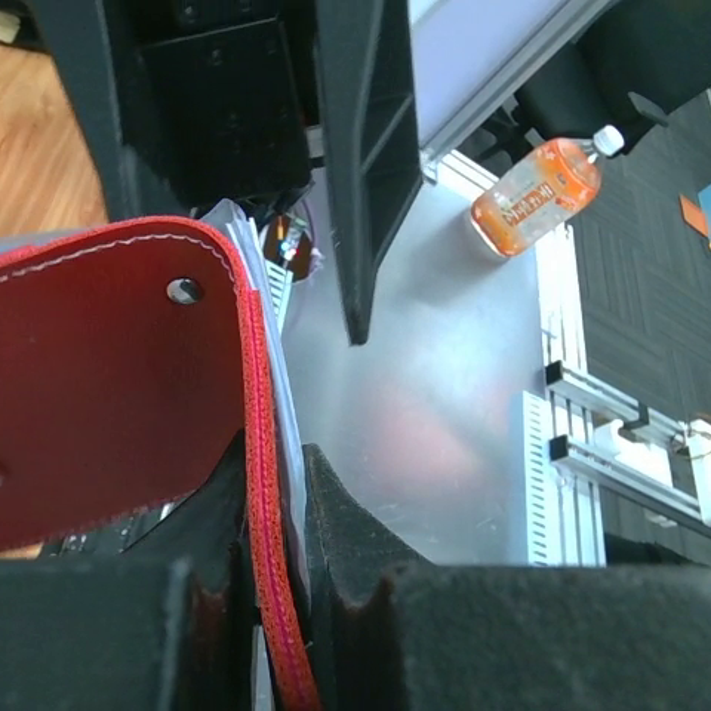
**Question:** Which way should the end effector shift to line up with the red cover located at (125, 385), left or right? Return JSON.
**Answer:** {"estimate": "left"}

